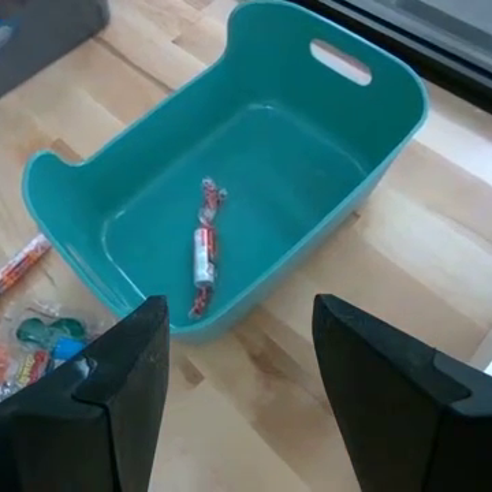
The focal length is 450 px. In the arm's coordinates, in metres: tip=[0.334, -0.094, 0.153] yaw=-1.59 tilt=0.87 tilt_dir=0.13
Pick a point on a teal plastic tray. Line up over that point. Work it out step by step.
Teal plastic tray: at (272, 125)
Going straight down, the gripper lands at: (281, 410)
Offset right in the image ≈ 0.008 m, ignoring height (the point only appears left of the landing spot because of the viewpoint)
Offset up in the image ≈ 0.197 m
Image right, in the arm's axes = (cos(yaw), sin(yaw)) = (cos(-1.59), sin(-1.59)) = (-0.019, -1.000)
Image up, in the arm's axes = (-sin(yaw), cos(yaw)) = (1.000, -0.019)
Move = offset right × image right + offset up × image up = 0.008 × (-0.019, -1.000) + 0.197 × (1.000, -0.019) = (0.197, -0.012) m
Goal = tip + move = (0.334, -0.094) + (0.197, -0.012) = (0.531, -0.106) m
Distance to move = √(0.197² + (-0.012)²) = 0.197 m
Lined up to begin with (within 0.02 m)? 0.197 ≥ 0.02, so no
